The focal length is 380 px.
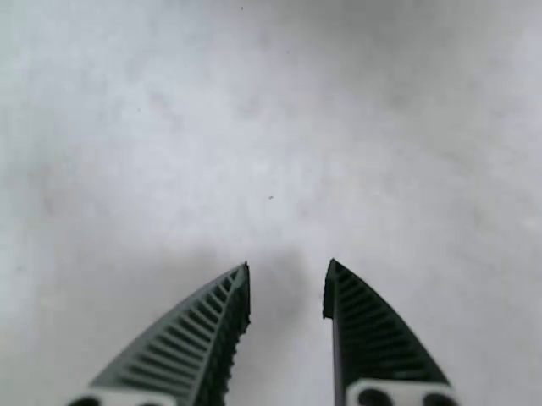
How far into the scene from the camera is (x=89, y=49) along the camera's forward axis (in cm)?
17.2

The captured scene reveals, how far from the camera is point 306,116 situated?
154 mm

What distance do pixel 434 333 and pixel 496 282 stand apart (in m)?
0.03

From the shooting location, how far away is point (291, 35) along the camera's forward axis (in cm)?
16.1

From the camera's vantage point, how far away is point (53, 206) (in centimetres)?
16.0

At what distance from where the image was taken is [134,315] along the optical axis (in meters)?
0.15

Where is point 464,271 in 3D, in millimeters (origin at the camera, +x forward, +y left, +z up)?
(137, -69, -24)

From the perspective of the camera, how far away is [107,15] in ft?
0.57

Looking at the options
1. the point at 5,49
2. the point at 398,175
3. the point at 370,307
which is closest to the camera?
the point at 370,307

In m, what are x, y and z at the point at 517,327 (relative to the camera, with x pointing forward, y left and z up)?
(0.131, -0.084, -0.043)

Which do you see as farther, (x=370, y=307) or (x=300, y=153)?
(x=300, y=153)

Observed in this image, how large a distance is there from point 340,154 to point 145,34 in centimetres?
10.2

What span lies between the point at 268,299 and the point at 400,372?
0.07 m

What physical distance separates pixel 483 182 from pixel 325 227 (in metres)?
0.06

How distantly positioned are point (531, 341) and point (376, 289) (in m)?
0.05

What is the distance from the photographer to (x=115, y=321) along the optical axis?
148mm

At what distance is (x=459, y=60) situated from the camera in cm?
15.1

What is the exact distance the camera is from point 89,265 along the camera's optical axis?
15.3cm

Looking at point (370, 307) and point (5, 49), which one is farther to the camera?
point (5, 49)

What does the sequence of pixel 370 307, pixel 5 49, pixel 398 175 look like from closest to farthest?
pixel 370 307, pixel 398 175, pixel 5 49

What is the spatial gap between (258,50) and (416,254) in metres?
0.10

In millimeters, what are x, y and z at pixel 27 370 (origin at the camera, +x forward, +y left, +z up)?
(148, 95, -65)

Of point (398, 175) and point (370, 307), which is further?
point (398, 175)
